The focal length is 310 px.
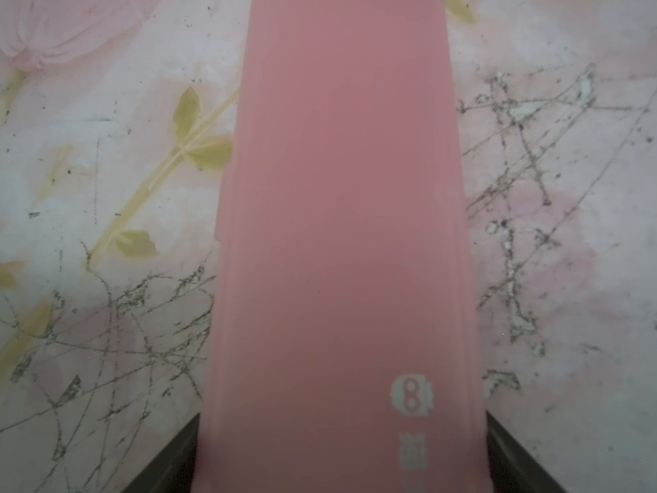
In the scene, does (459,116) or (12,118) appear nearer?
(459,116)

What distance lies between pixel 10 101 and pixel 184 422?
0.177m

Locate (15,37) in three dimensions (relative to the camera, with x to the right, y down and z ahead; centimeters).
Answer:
(-16.9, -10.6, 17.7)

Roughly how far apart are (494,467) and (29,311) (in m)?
0.178

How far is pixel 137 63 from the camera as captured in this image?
159 mm

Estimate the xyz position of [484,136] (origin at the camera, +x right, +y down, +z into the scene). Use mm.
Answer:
(61, -40, 121)

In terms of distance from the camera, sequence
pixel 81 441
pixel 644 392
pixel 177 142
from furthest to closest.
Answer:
pixel 177 142 > pixel 81 441 > pixel 644 392

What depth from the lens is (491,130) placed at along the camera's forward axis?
121mm

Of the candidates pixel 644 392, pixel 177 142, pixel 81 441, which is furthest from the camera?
pixel 177 142

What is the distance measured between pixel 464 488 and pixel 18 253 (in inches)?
7.47

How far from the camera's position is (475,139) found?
0.121 metres

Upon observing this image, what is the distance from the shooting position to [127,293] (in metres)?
0.130

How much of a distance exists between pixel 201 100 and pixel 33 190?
8.7cm

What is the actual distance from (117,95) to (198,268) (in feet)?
0.313

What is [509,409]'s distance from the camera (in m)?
0.098

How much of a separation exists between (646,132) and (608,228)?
39mm

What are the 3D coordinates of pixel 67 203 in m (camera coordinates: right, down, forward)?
(-0.117, -0.018, 0.146)

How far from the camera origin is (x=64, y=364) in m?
0.127

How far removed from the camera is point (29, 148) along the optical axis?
0.157m

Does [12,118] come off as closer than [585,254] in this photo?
No

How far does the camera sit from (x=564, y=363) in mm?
98

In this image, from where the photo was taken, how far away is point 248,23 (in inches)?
6.06

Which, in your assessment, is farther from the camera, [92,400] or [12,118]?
[12,118]
